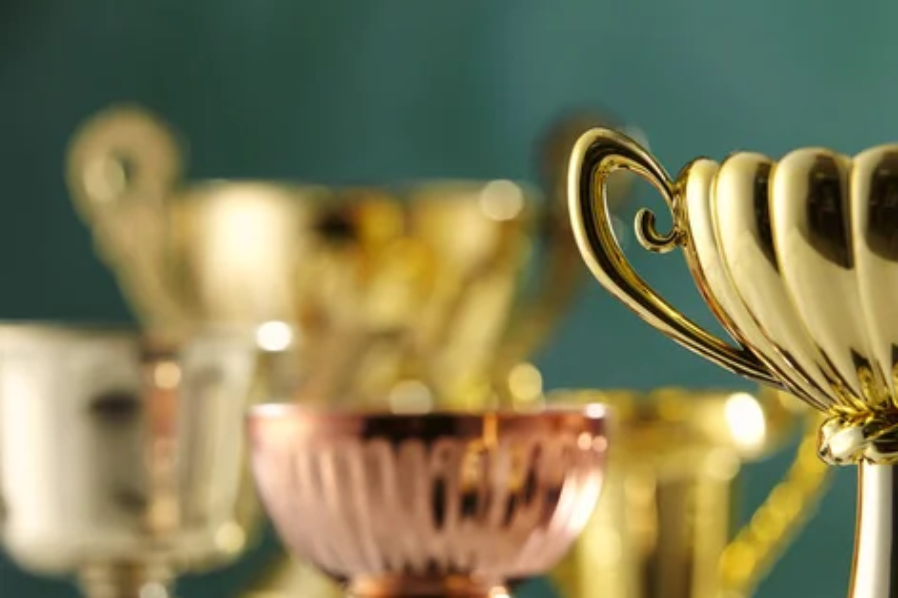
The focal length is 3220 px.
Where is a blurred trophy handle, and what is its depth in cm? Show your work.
Position in the image: (555, 242)
Edges: (504, 374), (588, 111)
Size in the image = sqrt((588 - 504)^2 + (374 - 111)^2) = 276 px
Real size: about 10.3 cm
Distance = focal length * real size / size in the image = 3220 * 10.3 / 276 = 120.2 cm
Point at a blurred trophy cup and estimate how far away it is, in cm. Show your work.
Position in the image: (336, 286)
Edges: (81, 214), (546, 336)
Size in the image = sqrt((546 - 81)^2 + (336 - 214)^2) = 481 px
Real size: about 17.6 cm
Distance = focal length * real size / size in the image = 3220 * 17.6 / 481 = 117.8 cm
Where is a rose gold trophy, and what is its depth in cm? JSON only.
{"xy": [428, 555], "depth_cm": 75.1}
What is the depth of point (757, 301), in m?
0.683
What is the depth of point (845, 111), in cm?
157.2
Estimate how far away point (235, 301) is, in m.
1.184
